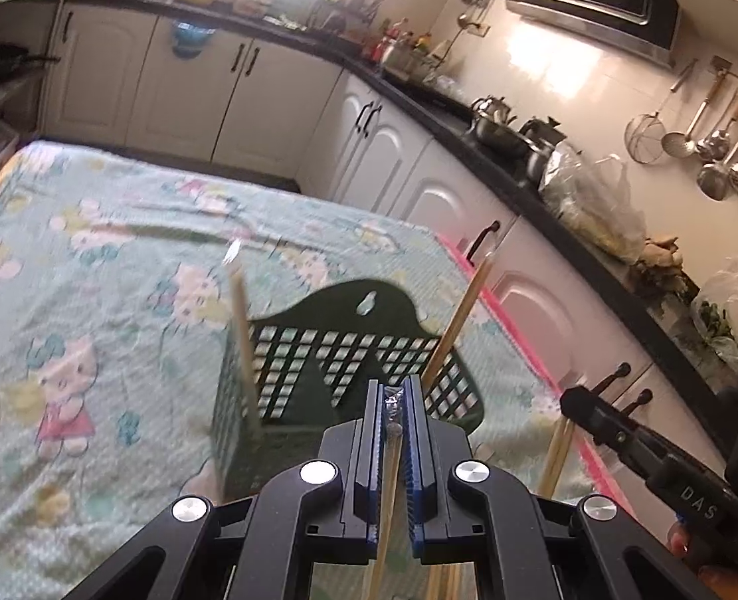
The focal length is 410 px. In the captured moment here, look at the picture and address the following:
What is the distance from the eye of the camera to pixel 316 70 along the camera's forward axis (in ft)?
5.000

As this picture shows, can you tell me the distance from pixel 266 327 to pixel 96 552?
0.197 m

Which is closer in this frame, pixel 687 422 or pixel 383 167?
pixel 687 422

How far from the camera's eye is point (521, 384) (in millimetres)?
534

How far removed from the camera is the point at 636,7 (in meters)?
0.835

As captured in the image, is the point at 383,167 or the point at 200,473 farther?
the point at 383,167

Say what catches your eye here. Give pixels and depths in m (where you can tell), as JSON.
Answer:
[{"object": "black counter", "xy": [554, 206], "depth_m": 0.682}, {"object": "dark green slotted utensil basket", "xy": [321, 366]}, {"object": "wrapped chopstick", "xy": [384, 505]}, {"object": "table", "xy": [56, 339], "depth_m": 0.281}]

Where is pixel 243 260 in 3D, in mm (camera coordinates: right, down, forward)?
(-152, -47, 480)

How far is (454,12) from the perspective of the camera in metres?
1.804

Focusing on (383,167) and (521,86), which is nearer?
(383,167)

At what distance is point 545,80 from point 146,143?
166.5 centimetres

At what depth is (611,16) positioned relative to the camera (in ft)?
3.109

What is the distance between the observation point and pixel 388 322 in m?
0.292

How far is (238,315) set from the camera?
0.179 metres

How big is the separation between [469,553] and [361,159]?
1.383 m

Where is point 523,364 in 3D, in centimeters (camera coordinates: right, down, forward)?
(23.1, 9.7, 58.2)

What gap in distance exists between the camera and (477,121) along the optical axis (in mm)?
1007

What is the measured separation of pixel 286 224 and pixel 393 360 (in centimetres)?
34.0
